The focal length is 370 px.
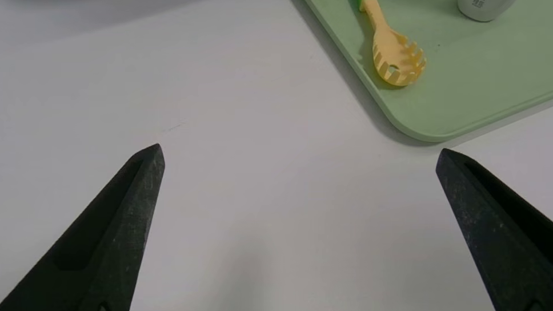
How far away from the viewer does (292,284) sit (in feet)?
0.723

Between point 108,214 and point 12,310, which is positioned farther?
point 108,214

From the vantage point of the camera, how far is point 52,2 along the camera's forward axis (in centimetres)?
34.0

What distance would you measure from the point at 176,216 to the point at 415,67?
0.678 ft

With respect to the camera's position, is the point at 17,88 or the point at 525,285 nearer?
the point at 525,285

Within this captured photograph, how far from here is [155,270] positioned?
8.73 inches

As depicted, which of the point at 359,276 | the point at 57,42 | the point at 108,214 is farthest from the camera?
the point at 57,42

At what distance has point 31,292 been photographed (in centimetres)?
6.7

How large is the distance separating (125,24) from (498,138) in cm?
32.2

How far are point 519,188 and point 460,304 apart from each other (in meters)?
0.098

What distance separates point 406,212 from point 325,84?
0.392 feet

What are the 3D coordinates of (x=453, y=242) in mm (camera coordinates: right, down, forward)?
(114, 56, 237)

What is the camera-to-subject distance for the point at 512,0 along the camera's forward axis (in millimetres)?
319

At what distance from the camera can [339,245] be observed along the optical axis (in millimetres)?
234

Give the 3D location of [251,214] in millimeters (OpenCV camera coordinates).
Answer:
(-17, 39, 243)

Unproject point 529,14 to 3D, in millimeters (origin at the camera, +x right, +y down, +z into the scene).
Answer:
(235, -130, 347)

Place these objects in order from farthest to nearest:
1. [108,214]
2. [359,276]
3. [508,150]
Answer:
[508,150], [359,276], [108,214]

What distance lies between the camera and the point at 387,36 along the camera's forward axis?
306 mm

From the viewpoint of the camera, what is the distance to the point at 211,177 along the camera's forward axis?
255 mm

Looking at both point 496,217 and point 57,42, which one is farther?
point 57,42

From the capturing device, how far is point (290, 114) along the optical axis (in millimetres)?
284

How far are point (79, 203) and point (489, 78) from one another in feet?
1.077

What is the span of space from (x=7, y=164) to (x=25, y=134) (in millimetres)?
26
